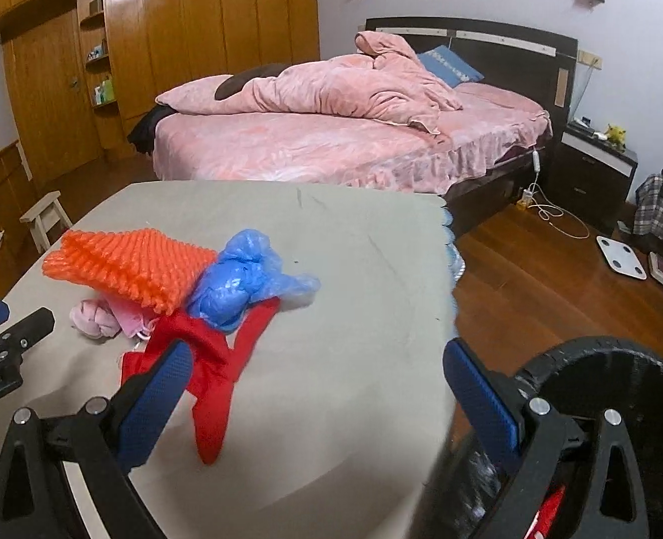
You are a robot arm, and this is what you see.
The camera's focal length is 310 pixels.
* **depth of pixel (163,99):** 1.39 meters
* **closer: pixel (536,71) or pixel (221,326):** Pixel (221,326)
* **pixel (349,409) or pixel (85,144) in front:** Pixel (349,409)
